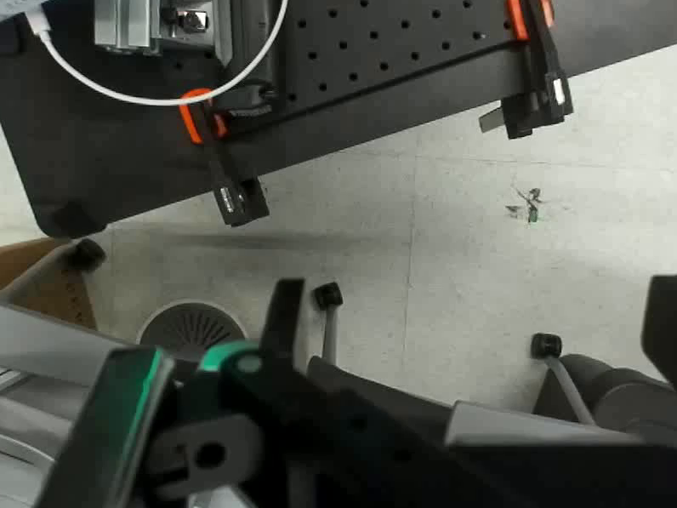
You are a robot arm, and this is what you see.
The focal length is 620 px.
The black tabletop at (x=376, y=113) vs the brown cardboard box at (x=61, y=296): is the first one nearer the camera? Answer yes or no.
Yes
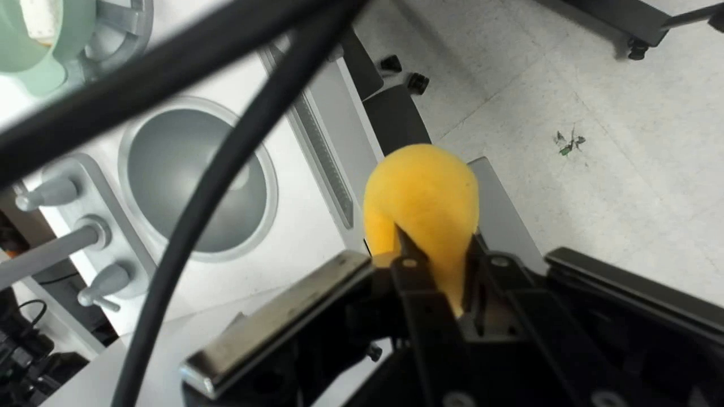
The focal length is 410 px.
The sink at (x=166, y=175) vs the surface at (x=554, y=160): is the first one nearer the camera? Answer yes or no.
Yes
